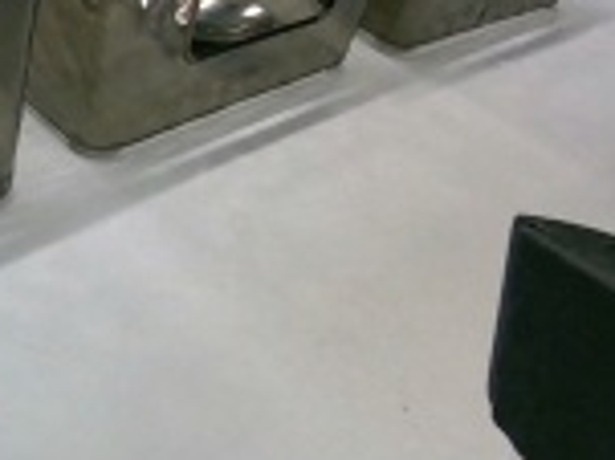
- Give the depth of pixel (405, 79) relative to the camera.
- 40.8 cm
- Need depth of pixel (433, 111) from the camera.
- 39.1 cm
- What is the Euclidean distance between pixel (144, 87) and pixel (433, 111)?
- 14.3 cm
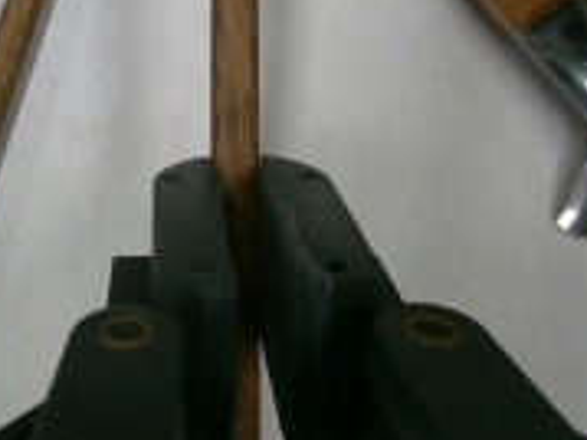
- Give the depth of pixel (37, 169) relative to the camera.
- 13.2 cm
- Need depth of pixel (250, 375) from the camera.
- 9.7 cm
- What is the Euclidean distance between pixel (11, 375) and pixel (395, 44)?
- 9.7 cm
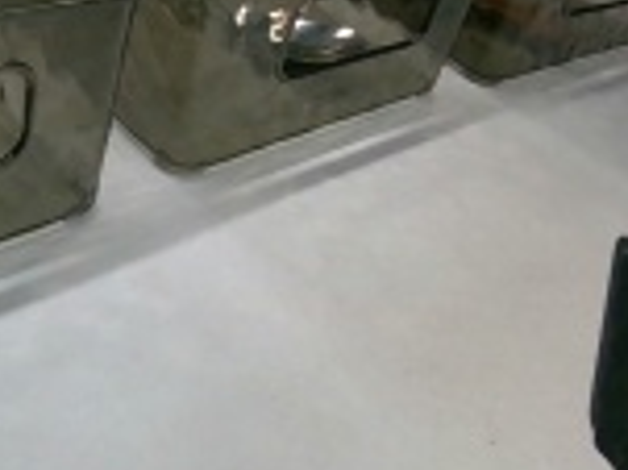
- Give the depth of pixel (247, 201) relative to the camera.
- 30.3 cm
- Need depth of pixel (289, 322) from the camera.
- 26.5 cm
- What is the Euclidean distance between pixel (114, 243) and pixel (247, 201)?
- 5.3 cm
